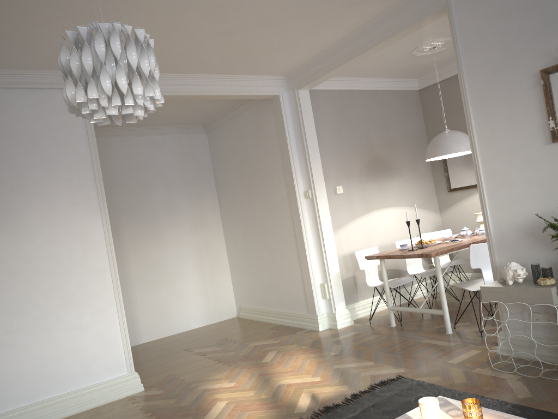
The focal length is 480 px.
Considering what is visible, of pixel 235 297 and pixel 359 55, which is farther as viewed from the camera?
pixel 235 297

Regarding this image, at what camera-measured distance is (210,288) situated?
6764mm

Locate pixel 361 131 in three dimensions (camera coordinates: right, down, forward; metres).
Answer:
(1.00, -1.04, 5.88)

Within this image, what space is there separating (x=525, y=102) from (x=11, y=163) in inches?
151

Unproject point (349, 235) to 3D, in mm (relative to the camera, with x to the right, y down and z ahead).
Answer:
(815, 212, 5621)

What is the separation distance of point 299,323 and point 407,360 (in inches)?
75.3

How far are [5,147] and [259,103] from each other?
2.79 meters

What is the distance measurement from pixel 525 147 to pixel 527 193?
0.31 metres

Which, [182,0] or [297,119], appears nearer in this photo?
[182,0]

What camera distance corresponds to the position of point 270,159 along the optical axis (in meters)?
5.64

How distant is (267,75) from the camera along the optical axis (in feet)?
16.7

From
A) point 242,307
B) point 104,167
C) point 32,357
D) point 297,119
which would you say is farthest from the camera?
point 242,307

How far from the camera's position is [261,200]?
5.95 metres

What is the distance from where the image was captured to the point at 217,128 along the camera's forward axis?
6657mm

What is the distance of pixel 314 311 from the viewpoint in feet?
17.4

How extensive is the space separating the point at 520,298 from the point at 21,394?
3.69 m

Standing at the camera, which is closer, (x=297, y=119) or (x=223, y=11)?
(x=223, y=11)

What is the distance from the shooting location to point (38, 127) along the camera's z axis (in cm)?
398

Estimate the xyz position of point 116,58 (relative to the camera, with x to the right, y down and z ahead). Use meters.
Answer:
(-0.60, -0.58, 1.78)

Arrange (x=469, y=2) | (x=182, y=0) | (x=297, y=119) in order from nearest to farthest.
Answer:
(x=182, y=0), (x=469, y=2), (x=297, y=119)

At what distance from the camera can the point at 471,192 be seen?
606 centimetres

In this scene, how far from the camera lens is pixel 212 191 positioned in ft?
22.7

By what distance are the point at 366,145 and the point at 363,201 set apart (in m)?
0.69
